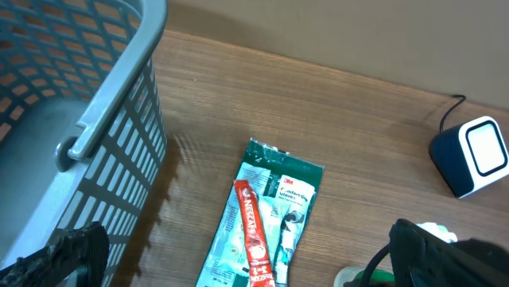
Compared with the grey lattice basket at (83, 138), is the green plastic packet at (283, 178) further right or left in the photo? Right.
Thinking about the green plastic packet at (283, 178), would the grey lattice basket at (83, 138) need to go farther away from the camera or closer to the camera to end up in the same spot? Farther.
